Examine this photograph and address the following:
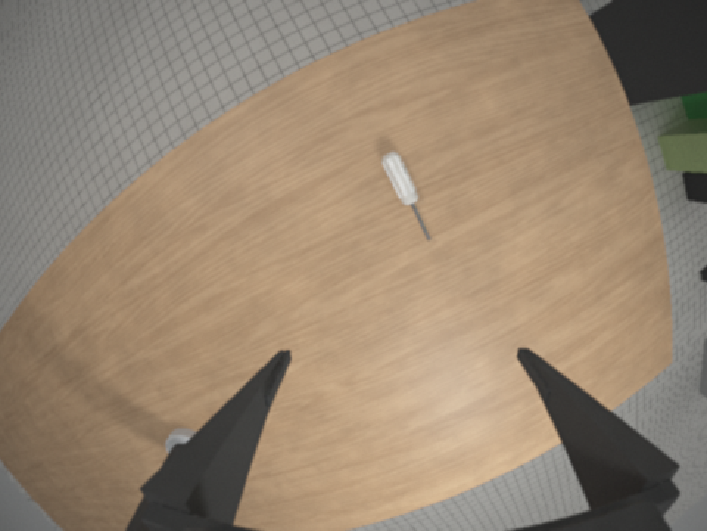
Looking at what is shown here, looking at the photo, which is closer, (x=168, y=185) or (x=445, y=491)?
(x=168, y=185)

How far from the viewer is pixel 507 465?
1.463 feet

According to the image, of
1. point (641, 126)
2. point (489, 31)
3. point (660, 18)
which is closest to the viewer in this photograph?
point (489, 31)

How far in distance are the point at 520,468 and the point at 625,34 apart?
1799 mm

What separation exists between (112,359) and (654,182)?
174.1cm

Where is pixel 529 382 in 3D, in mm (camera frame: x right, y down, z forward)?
(243, 165, 405)

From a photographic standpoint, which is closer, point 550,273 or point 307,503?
point 550,273

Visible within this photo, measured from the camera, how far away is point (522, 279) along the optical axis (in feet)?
1.215

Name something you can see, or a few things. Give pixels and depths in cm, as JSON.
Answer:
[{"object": "screwdriver", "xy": [402, 185], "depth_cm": 33.0}]

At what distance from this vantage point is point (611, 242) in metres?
0.355

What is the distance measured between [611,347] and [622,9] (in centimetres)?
92.2

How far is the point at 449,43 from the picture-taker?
30.8cm

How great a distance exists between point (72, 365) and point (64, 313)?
0.318ft

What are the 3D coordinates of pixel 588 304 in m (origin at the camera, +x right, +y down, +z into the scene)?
(0.317, 0.054, 0.377)

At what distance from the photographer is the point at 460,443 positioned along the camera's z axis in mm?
431

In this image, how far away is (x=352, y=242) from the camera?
36.4cm

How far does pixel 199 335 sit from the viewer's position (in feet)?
1.301

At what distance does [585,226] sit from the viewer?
0.352m
